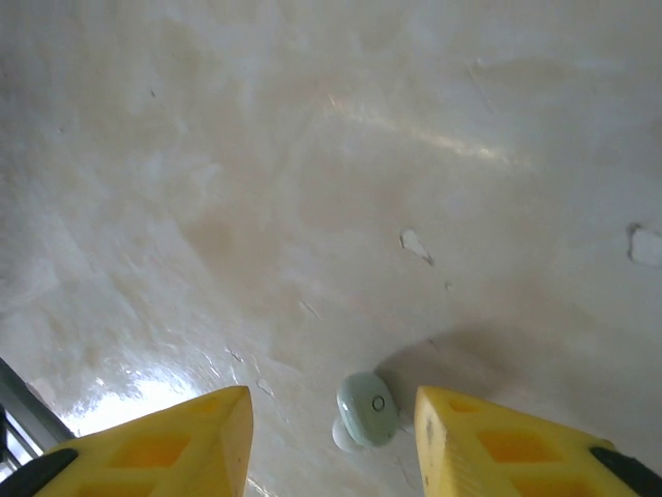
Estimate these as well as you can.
How far is the loose earbud at <365, 408> away from the spot at <588, 35>, in centimeters? Just the number.
10.4
Say which is more distant from the camera: the table at <310, 155> or the spot at <111, 355>.
spot at <111, 355>
does the spot at <159, 463> exceed 10 cm in distance from the camera
Write 1 for yes and 0 for no.
0
In terms of distance from the camera, does the loose earbud at <365, 408> exceed the spot at <96, 61>? Write 1 for yes and 0 for no.
0
Range to the spot at <588, 35>, in centimeters? Just the number.
8.3
